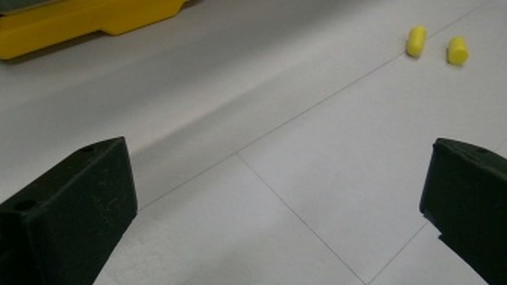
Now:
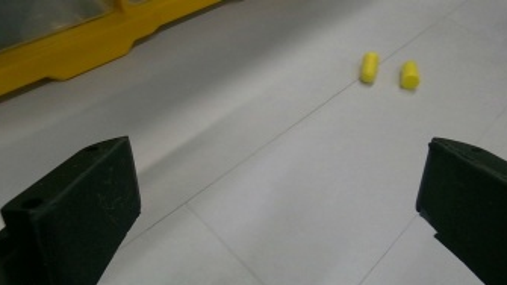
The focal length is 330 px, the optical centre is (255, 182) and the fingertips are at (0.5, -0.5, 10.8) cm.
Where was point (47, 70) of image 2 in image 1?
[101, 23]
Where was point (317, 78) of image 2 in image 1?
[363, 48]
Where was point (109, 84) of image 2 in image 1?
[159, 41]
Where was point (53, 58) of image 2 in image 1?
[106, 11]
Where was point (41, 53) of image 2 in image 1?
[97, 4]
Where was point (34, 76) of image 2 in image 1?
[88, 27]
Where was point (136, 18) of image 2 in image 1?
out of view
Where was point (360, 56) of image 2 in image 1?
[407, 30]
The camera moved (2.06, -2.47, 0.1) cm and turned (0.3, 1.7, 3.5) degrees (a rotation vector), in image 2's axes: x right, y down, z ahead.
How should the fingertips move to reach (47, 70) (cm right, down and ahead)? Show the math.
Match in image 1: (101, 23)
Lens distortion: small
With the camera's turn undone = (101, 23) rotated by (-0.3, -1.7, -3.5) degrees = (80, 33)
Disparity in y = 33 − 70 = -37 px
Pixels from centre = 33 − 182 = -149 px
Depth = (focal length × move down − pixels from centre × move ahead) ÷ disparity = (330 × (-2.47) − (-149) × 0.1) ÷ (-37) = (-815.1 − (-14.9)) ÷ (-37) = -800.2 ÷ (-37) = 21.6 cm
Right of the camera ≈ -13.8 cm
Down from the camera ≈ -7.4 cm
Offset = (right, down, depth) − fingertips = (-13.8, -7.4, 21.6) − (0.5, -0.5, 10.8) = (-14.3, -6.9, 10.8) cm
Is that point where the fingertips would close? no
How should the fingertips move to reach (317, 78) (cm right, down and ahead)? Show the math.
Match in image 1: (363, 48)
Lens distortion: small
With the camera's turn undone = (363, 48) rotated by (-0.3, -1.7, -3.5) degrees = (344, 45)
Disparity in y = 45 − 78 = -33 px
Pixels from centre = 45 − 182 = -137 px
Depth = (focal length × move down − pixels from centre × move ahead) ÷ disparity = (330 × (-2.47) − (-137) × 0.1) ÷ (-33) = (-815.1 − (-13.7)) ÷ (-33) = -801.4 ÷ (-33) = 24.3 cm
Right of the camera = (x − centre x) × depth ÷ focal length = (317 − 255) × 24.3 ÷ 330 = 4.6 cm
Down from the camera = (y − centre y) × depth ÷ focal length = (78 − 182) × 24.3 ÷ 330 = -7.7 cm
Offset = (right, down, depth) − fingertips = (4.6, -7.7, 24.3) − (0.5, -0.5, 10.8) = (4.1, -7.2, 13.5) cm
Is that point where the fingertips would close? no
